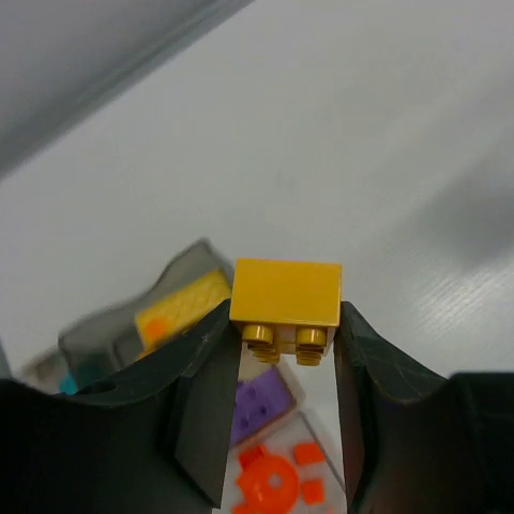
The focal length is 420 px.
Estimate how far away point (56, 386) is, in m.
0.39
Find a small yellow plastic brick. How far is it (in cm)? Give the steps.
Position in the image: (284, 300)
Edges: (230, 308), (338, 315)
Apparent size = sqrt((338 - 230)**2 + (315 - 308)**2) = 108 px
Real size ~ 3.0 cm
Depth = focal length * real size / apparent size = 420 * 3.0 / 108 = 11.7 cm
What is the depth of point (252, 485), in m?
0.34
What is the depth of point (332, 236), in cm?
40.6
